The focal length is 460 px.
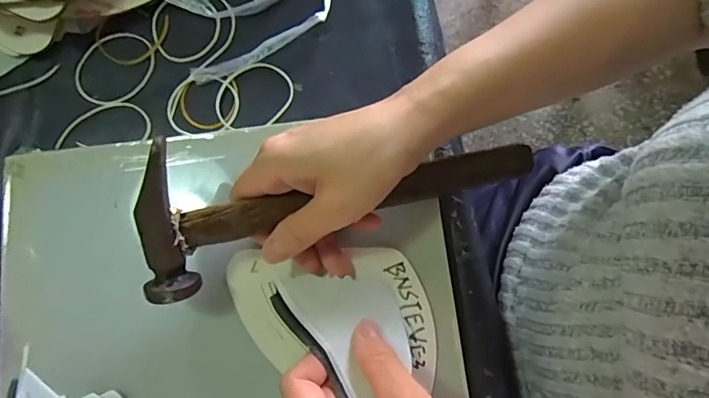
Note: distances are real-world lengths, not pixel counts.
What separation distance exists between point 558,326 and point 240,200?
0.209 meters

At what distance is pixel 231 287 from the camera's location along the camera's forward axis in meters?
0.289

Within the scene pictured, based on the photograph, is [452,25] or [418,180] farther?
[452,25]

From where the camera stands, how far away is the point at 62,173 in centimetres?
31.0

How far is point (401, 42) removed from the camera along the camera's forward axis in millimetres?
340

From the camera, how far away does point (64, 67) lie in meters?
0.341

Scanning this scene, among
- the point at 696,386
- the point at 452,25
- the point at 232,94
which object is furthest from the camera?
the point at 452,25

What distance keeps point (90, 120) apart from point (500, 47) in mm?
287

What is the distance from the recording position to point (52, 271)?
0.300 metres

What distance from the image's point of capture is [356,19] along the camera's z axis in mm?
350

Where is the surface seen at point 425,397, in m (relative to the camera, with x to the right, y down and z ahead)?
(0.036, 0.100, 0.229)

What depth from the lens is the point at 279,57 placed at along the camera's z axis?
33.9cm

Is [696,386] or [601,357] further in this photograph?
[601,357]

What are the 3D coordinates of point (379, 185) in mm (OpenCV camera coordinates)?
(13, -7, 238)

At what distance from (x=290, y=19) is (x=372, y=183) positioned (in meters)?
0.176

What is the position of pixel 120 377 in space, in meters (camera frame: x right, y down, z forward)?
(-0.145, 0.111, 0.283)

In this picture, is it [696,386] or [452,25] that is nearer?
[696,386]

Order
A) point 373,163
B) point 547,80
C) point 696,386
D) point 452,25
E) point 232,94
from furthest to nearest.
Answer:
point 452,25 > point 232,94 > point 547,80 > point 373,163 > point 696,386

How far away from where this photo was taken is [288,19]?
34.4 centimetres

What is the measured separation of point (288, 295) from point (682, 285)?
0.618 feet

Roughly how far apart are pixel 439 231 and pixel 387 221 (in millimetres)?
35

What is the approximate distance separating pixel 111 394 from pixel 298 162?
18.6 cm

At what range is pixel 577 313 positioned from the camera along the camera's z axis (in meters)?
0.274
